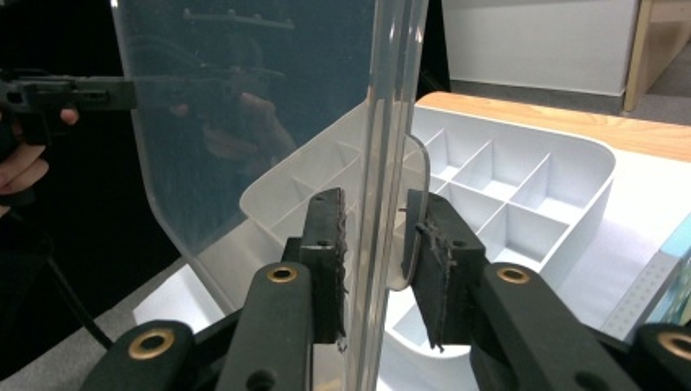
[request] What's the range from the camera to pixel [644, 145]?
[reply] 0.398 m
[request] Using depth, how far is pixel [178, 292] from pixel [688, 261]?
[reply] 0.478 m
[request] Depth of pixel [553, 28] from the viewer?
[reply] 1.291 m
